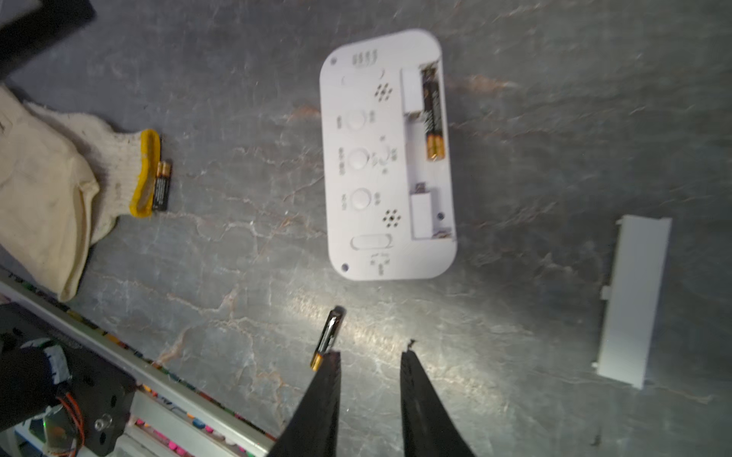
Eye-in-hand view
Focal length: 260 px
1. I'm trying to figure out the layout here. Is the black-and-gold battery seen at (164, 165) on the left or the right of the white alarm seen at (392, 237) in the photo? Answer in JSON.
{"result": "left"}
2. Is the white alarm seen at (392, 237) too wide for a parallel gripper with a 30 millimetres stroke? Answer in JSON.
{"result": true}
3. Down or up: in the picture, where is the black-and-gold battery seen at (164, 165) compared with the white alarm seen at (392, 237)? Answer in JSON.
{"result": "up"}
